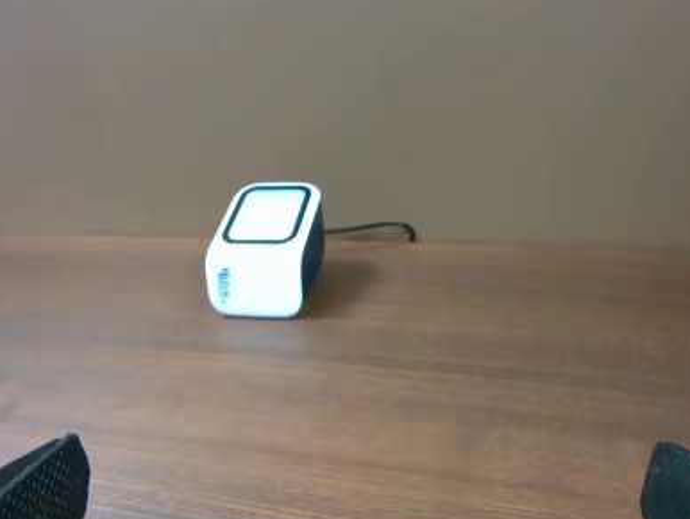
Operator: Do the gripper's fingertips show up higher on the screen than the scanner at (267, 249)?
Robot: no
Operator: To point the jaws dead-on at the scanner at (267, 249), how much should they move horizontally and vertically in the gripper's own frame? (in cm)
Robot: left by 8.8 cm and down by 13.5 cm
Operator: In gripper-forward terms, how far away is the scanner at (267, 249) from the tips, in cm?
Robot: 39.1 cm
